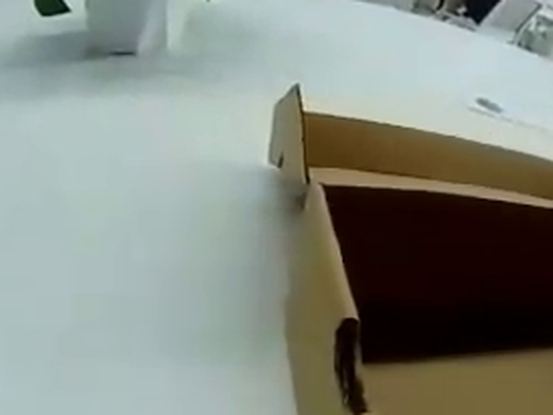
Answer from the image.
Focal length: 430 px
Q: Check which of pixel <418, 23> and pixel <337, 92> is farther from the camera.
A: pixel <418, 23>
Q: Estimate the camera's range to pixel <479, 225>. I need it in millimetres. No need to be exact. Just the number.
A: 165
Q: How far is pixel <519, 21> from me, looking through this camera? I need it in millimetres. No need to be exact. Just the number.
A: 2097
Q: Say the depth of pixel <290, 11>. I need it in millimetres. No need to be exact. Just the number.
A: 724
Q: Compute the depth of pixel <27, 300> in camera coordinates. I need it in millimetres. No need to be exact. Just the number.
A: 207
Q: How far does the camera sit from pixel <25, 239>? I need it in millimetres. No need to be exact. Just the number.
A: 241
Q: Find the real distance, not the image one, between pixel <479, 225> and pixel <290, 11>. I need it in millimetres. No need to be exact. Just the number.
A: 672
